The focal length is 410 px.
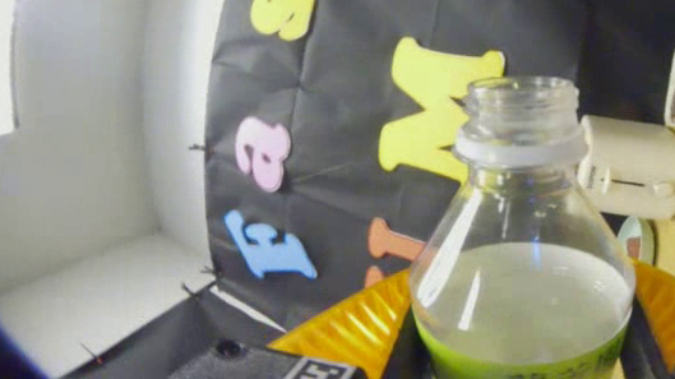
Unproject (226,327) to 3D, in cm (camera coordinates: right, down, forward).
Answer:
(-44.9, 56.1, 132.9)

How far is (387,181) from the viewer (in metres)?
0.95

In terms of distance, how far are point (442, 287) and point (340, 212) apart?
0.95 m

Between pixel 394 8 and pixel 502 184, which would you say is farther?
pixel 394 8

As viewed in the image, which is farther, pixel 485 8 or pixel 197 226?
pixel 197 226

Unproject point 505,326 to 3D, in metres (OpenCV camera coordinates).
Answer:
(0.035, 0.039, 0.089)

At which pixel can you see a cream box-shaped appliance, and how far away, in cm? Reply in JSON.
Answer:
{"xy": [637, 166], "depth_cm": 40.9}

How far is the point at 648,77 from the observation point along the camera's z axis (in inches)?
22.93

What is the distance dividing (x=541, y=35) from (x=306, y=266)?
0.94 m

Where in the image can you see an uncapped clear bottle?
(521, 274)

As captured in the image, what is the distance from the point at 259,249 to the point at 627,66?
116.0cm

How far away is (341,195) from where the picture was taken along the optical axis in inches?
40.93

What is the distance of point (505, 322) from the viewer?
0.09 m

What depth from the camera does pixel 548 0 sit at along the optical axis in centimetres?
64.5

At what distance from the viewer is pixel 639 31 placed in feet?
1.85

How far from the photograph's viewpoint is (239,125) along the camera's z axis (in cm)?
118.7

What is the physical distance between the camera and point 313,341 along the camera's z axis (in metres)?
0.10

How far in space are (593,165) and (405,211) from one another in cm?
53.9

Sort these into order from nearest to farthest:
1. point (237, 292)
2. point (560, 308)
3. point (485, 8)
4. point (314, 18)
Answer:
point (560, 308) → point (485, 8) → point (314, 18) → point (237, 292)
